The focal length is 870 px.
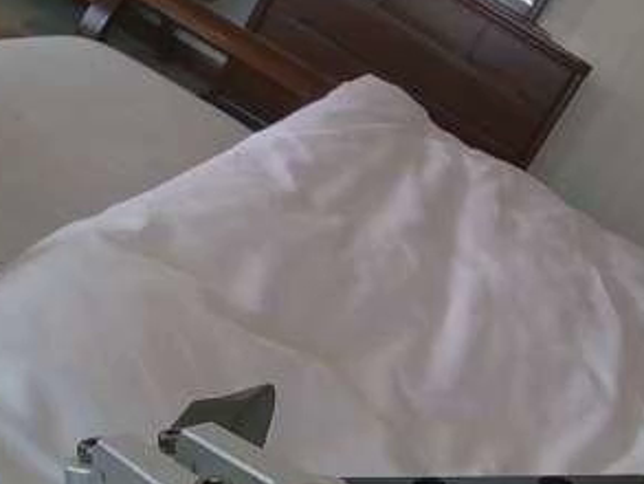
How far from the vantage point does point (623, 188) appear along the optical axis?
11.460 ft

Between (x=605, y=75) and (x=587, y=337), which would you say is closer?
(x=587, y=337)

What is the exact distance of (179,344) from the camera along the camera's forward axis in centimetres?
44.3

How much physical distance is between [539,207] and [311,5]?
6.150ft

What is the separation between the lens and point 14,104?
1.15 m

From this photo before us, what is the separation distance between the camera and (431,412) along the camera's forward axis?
59.7 cm

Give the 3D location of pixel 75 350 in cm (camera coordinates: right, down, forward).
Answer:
(-10.4, 4.6, 39.0)

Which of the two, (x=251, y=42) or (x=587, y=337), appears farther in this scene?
(x=251, y=42)

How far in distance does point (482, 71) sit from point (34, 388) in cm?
281.7

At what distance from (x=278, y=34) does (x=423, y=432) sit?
2.69 meters

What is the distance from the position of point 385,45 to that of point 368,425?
266.7 cm

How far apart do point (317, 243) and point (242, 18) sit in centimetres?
282.2

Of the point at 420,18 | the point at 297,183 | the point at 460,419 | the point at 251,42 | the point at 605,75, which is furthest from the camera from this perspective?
the point at 605,75

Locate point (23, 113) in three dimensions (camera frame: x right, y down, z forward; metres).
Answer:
(-0.372, -0.163, 1.133)

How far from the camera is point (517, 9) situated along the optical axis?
3354 millimetres

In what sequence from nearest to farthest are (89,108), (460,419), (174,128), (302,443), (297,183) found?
(302,443) → (460,419) → (297,183) → (89,108) → (174,128)

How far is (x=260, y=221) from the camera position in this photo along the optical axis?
0.66 m

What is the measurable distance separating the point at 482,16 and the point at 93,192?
2.23 m

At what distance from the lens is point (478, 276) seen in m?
0.89

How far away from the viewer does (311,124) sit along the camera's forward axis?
1.09m

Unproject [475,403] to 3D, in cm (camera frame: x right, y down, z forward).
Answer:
(11.5, 12.0, 64.3)

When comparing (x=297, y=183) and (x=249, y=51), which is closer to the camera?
(x=297, y=183)

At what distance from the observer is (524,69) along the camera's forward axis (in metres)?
2.98
